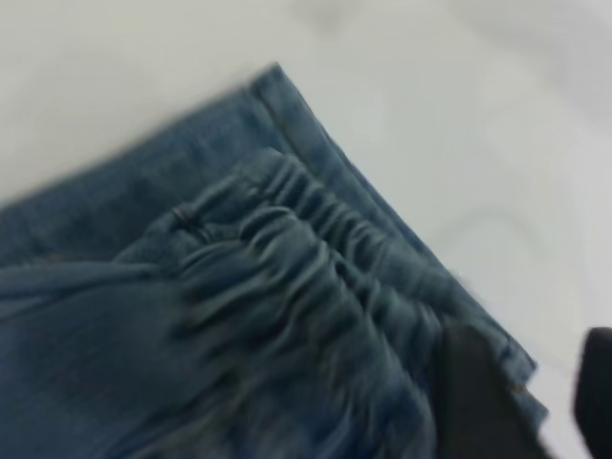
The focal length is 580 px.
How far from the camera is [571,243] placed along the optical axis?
32.4cm

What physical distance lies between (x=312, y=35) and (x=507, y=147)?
12.3 cm

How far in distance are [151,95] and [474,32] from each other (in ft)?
0.605

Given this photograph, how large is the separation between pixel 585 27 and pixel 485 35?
74mm

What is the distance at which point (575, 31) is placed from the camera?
14.10 inches

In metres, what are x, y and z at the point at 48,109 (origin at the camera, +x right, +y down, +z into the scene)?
(-0.120, -0.058, 0.269)

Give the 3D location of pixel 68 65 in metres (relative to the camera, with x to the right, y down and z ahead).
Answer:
(-0.114, -0.080, 0.276)

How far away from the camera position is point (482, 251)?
306mm

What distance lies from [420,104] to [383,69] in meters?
0.027

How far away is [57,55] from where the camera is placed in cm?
27.6

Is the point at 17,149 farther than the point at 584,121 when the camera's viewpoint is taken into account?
No

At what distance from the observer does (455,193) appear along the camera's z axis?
1.015ft

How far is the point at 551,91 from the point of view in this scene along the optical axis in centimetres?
34.3

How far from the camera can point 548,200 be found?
326 mm

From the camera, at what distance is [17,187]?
255 mm

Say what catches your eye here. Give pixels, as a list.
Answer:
- waistband (335, 224)
